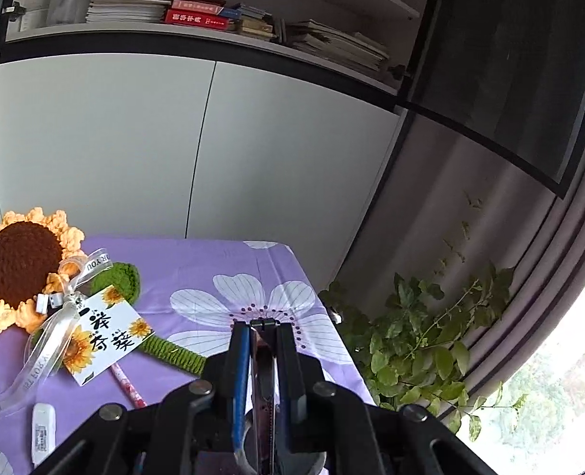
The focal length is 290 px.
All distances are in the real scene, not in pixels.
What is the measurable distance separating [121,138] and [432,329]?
81.5 cm

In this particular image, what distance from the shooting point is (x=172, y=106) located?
0.528 m

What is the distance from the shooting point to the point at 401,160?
33.27 inches

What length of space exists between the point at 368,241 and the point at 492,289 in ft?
1.555

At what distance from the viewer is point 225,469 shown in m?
0.176

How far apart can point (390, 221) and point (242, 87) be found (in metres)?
0.585

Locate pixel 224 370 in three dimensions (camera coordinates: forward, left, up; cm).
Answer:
(8.6, 2.1, -4.3)

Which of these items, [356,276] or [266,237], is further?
[356,276]

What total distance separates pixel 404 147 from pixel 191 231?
66.8 cm

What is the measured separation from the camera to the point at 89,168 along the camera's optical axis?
519 mm

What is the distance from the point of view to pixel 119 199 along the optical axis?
59.1 centimetres

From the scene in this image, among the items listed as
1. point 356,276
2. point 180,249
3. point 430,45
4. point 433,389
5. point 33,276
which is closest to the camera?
point 33,276

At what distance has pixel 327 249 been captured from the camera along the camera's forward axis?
95.9 centimetres

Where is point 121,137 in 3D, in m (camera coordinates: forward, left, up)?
(0.517, 0.354, 0.220)

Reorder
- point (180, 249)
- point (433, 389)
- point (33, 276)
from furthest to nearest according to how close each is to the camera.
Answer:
point (433, 389), point (180, 249), point (33, 276)

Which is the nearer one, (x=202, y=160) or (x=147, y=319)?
(x=147, y=319)

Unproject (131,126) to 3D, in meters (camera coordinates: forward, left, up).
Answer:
(0.514, 0.327, 0.240)

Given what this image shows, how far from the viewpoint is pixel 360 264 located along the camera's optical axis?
1.000 m

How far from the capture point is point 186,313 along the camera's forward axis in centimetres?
36.0

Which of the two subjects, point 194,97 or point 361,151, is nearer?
point 194,97

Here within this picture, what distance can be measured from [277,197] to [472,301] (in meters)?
0.559

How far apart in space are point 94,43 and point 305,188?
2.087 feet

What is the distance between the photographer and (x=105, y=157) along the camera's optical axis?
52.3 cm
